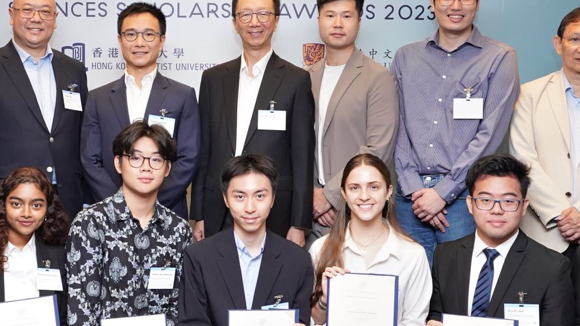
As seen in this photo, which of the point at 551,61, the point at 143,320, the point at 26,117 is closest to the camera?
the point at 143,320

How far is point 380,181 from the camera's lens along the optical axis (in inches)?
133

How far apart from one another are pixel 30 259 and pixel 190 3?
2.39m

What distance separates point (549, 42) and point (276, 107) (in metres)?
2.21

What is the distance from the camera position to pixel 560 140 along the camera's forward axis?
13.6 feet

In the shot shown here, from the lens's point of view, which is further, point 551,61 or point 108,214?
point 551,61

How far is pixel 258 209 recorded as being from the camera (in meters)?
3.23

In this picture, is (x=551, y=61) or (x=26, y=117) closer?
(x=26, y=117)

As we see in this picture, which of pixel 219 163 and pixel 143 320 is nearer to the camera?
pixel 143 320

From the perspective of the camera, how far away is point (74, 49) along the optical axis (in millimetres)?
5002

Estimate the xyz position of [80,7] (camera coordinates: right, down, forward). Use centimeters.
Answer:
(-133, -99, 498)

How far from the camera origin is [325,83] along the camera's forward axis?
432cm

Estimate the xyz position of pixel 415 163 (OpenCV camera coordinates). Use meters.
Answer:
(0.62, 0.00, 4.21)

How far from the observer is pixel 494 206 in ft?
11.0

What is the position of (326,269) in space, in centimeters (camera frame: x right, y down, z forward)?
(14, 43, 331)

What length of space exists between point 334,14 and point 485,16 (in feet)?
4.87

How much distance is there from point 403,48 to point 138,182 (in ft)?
5.96

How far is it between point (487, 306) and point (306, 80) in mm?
1423

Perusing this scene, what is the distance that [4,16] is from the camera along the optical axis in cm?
491

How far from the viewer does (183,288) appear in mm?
3253

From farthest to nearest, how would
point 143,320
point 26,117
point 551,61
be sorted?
point 551,61 → point 26,117 → point 143,320

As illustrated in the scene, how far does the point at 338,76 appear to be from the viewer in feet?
14.1

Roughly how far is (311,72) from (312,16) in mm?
805
